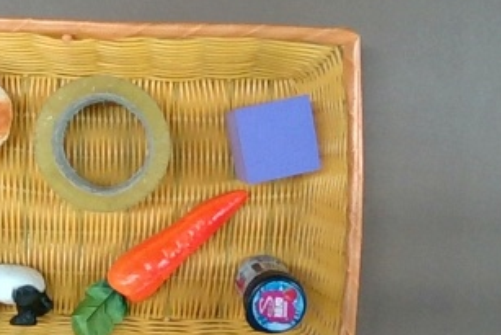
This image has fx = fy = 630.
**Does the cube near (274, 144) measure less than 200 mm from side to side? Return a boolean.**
true

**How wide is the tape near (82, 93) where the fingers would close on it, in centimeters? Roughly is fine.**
About 11 cm, judging by the image.

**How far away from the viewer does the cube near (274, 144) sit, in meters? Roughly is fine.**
Approximately 0.50 m.

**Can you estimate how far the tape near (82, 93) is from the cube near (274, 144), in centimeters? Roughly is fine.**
16 cm

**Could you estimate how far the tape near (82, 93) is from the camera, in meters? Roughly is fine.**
Close to 0.51 m.

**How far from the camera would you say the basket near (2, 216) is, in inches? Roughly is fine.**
Depth: 22 in.

